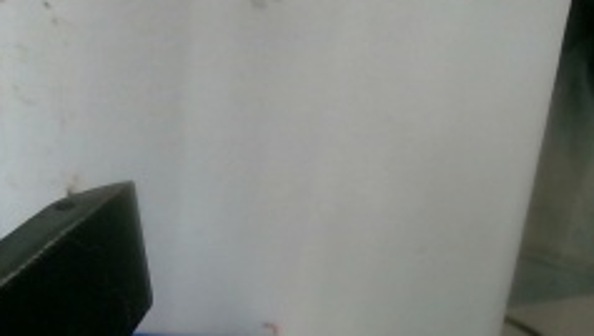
Measure how far the surface at <449, 164> and the surface at <560, 171> are from each other. Use a full sentence. Measured in 3D, the distance from the surface at <449, 164> to the surface at <560, 171> is 17 cm.
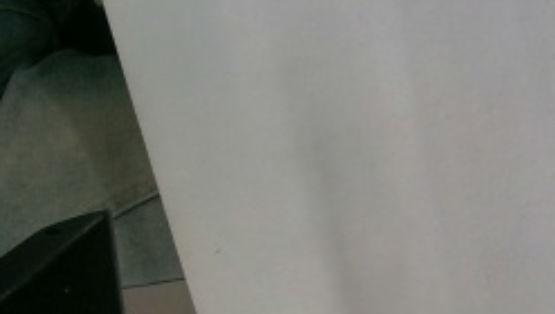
Measure how far the surface at <497, 57> and the surface at <344, 196> are from each other. Use a full sentence. Measured in 3D, the distance from the surface at <497, 57> to the surface at <344, 196> is 9 cm.
